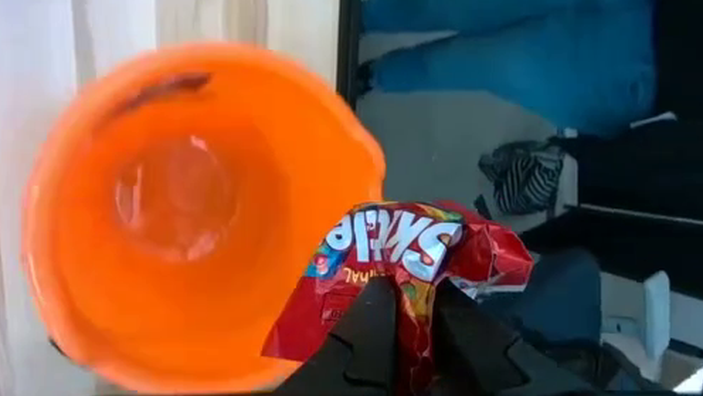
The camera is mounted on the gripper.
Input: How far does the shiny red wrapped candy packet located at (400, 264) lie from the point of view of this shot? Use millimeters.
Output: approximately 100 mm
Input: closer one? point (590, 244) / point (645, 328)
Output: point (645, 328)
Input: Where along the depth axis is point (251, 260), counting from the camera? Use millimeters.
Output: approximately 311 mm
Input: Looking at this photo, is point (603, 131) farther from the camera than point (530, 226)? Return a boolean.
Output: false
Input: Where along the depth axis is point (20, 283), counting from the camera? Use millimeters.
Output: approximately 283 mm
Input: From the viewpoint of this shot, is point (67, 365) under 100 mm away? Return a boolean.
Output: false
